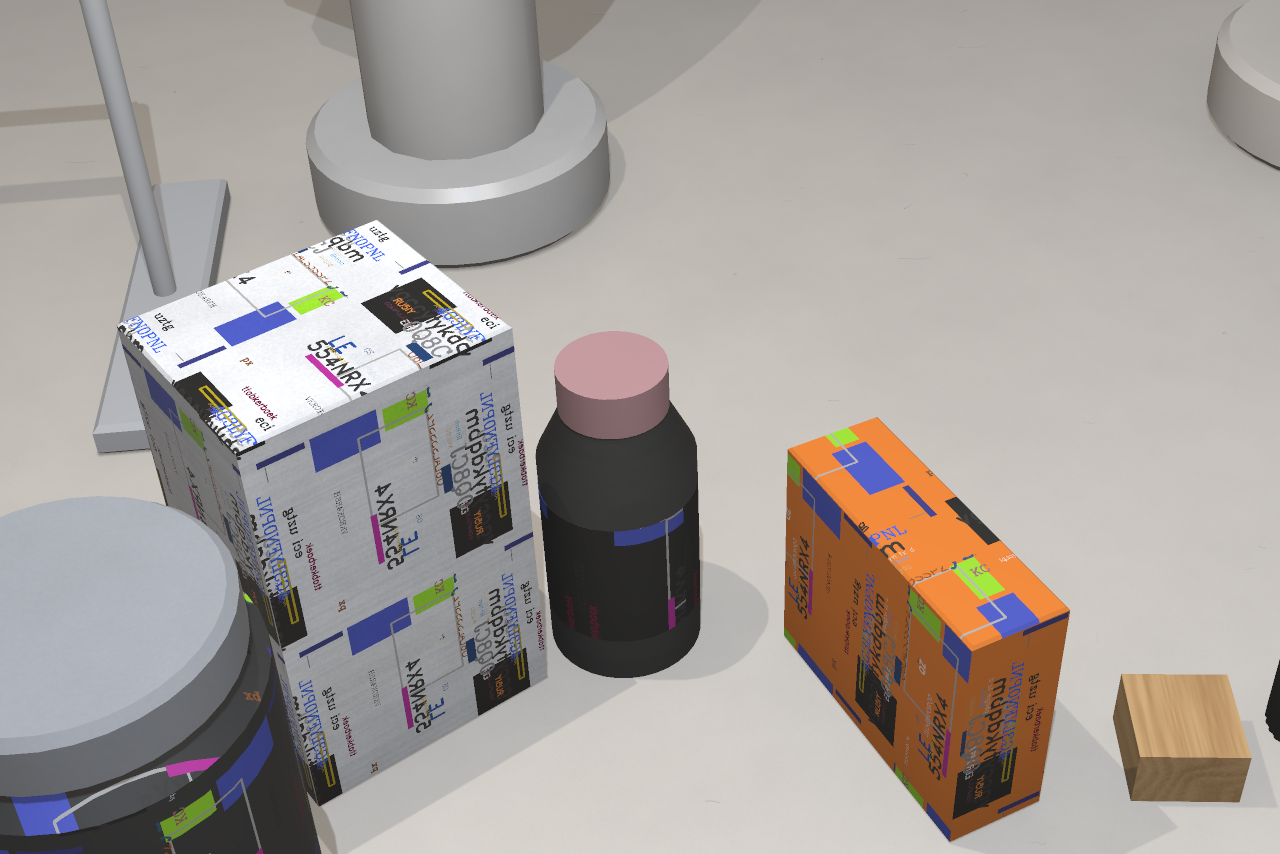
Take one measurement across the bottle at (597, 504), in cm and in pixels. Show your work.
True size ≈ 4.3 cm
Edge pixels: (540, 507), (698, 501)
Apparent size = √((698 − 540)² + (507 − 501)²) = 158 px
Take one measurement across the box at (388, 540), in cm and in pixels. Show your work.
True size ≈ 13.8 cm
Edge pixels: (276, 261), (463, 724)
Apparent size = √((463 − 276)² + (724 − 261)²) = 499 px
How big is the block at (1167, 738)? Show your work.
True size ≈ 3.2 cm
Edge pixels: (1117, 738), (1245, 738)
Apparent size = 1245 − 1117 = 128 px
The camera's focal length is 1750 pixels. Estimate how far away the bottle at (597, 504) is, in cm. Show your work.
Distance from the camera = focal length × true size / apparent size = 1750 × 4.3 / 158 = 47.6 cm
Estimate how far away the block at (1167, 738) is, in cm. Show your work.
Distance from the camera = focal length × true size / apparent size = 1750 × 3.2 / 128 = 43.8 cm
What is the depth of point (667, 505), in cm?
46.7
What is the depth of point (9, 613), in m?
0.321
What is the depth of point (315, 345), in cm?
42.1
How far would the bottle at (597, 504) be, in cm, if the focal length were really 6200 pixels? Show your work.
Distance from the camera = focal length × true size / apparent size = 6200 × 4.3 / 158 = 168.7 cm
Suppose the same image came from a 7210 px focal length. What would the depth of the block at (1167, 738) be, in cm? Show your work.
Distance from the camera = focal length × true size / apparent size = 7210 × 3.2 / 128 = 180.2 cm
